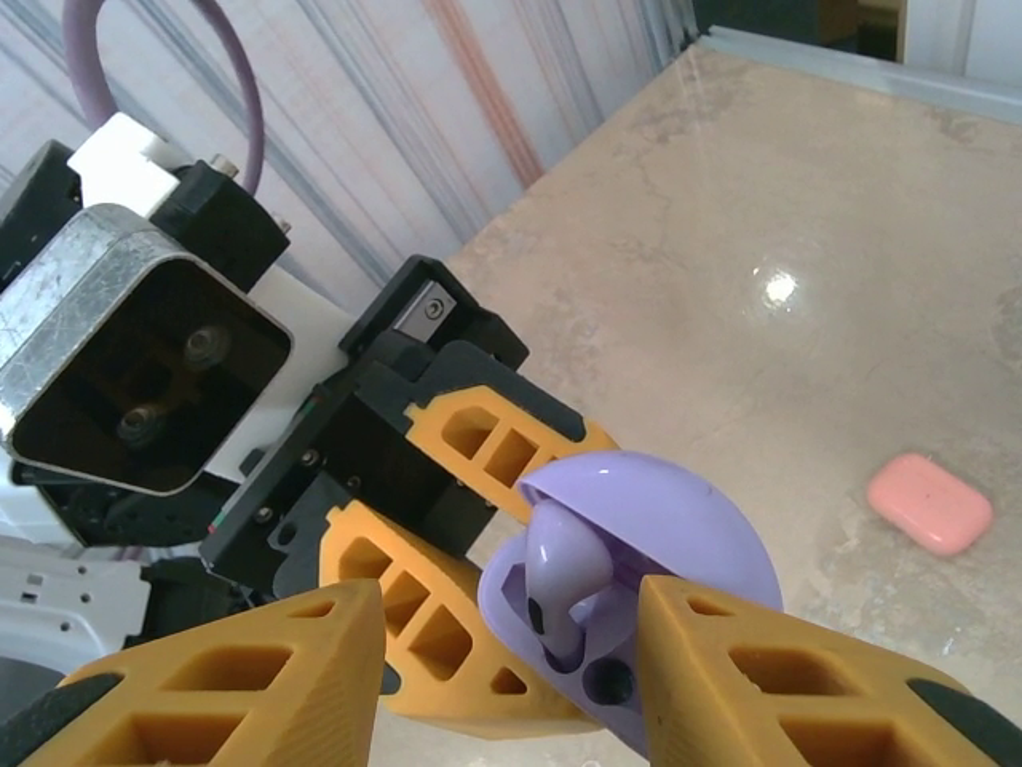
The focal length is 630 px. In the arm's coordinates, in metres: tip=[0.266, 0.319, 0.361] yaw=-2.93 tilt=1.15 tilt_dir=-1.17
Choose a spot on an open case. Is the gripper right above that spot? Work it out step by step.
Open case: pixel (687, 528)
Where the gripper would land: (540, 627)
Offset right in the picture ≈ 0.026 m
Offset up in the picture ≈ 0.013 m
Picture right, in the arm's axes = (cos(yaw), sin(yaw)) = (cos(-2.93), sin(-2.93)) = (-0.978, -0.210)
Picture up, in the arm's axes = (-sin(yaw), cos(yaw)) = (0.210, -0.978)
Move = offset right × picture right + offset up × picture up = 0.026 × (-0.978, -0.210) + 0.013 × (0.210, -0.978) = (-0.023, -0.018) m
New position = tip + move = (0.266, 0.319) + (-0.023, -0.018) = (0.243, 0.301) m
Length of the move = √((-0.023)² + (-0.018)²) = 0.029 m
Lined up (within 0.02 m)? 0.029 ≥ 0.02, so no
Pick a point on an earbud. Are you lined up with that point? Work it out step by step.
Earbud: pixel (562, 572)
Where the gripper would land: (540, 627)
Offset right in the picture ≈ 0.005 m
Offset up in the picture ≈ 0.006 m
Picture right, in the arm's axes = (cos(yaw), sin(yaw)) = (cos(-2.93), sin(-2.93)) = (-0.978, -0.210)
Picture up, in the arm's axes = (-sin(yaw), cos(yaw)) = (0.210, -0.978)
Move = offset right × picture right + offset up × picture up = 0.005 × (-0.978, -0.210) + 0.006 × (0.210, -0.978) = (-0.004, -0.007) m
New position = tip + move = (0.266, 0.319) + (-0.004, -0.007) = (0.262, 0.312) m
Length of the move = √((-0.004)² + (-0.007)²) = 0.008 m
Lined up (within 0.02 m)? 0.008 < 0.02, so yes
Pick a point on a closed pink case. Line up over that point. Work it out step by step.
Closed pink case: pixel (930, 502)
Where the gripper would land: (540, 627)
Offset right in the picture ≈ 0.130 m
Offset up in the picture ≈ 0.135 m
Picture right, in the arm's axes = (cos(yaw), sin(yaw)) = (cos(-2.93), sin(-2.93)) = (-0.978, -0.210)
Picture up, in the arm's axes = (-sin(yaw), cos(yaw)) = (0.210, -0.978)
Move = offset right × picture right + offset up × picture up = 0.130 × (-0.978, -0.210) + 0.135 × (0.210, -0.978) = (-0.099, -0.159) m
New position = tip + move = (0.266, 0.319) + (-0.099, -0.159) = (0.167, 0.160) m
Length of the move = √((-0.099)² + (-0.159)²) = 0.187 m
Lined up before moving (within 0.02 m)? 0.187 ≥ 0.02, so no
